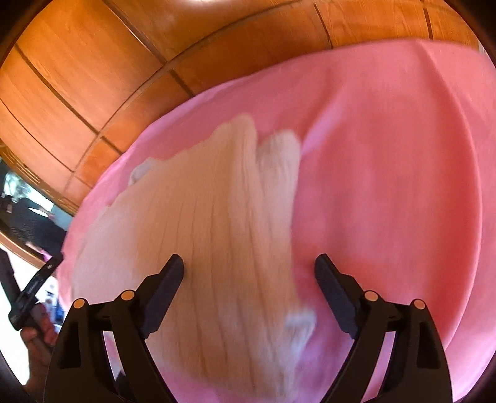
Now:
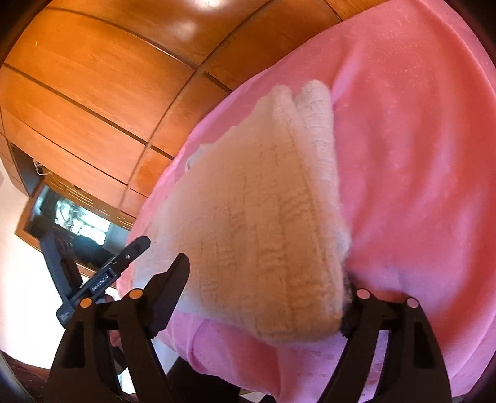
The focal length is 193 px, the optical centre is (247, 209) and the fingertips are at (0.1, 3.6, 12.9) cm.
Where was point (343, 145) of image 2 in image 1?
[302, 222]
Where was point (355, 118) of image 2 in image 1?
[321, 184]
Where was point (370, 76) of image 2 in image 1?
[349, 135]
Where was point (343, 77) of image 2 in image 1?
[319, 125]
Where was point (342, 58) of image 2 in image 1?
[323, 101]
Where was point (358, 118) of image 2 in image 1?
[325, 185]
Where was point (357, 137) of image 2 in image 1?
[320, 211]
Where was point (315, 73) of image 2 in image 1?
[287, 109]
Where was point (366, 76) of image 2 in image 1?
[345, 134]
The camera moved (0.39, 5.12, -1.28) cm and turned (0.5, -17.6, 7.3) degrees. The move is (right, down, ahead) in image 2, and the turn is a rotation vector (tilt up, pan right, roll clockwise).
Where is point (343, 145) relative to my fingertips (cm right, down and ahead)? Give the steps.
Match in image 1: (302, 222)
Lens distortion: too large to triangulate
Depth by eye: about 13.6 cm
Right of the camera: about 7.8 cm
Down from the camera: about -5.1 cm
Offset = (right, down, depth) - fingertips = (7.8, -5.1, 13.6) - (0.1, 3.6, 12.9) = (7.7, -8.7, 0.7) cm
Between the fingers? no
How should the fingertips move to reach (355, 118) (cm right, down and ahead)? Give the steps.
Match in image 1: (321, 184)
Lens distortion: too large to triangulate
Depth by eye: about 13.6 cm
Right of the camera: about 9.4 cm
Down from the camera: about -8.0 cm
Offset = (right, down, depth) - fingertips = (9.4, -8.0, 13.6) - (0.1, 3.6, 12.9) = (9.3, -11.6, 0.7) cm
Between the fingers? no
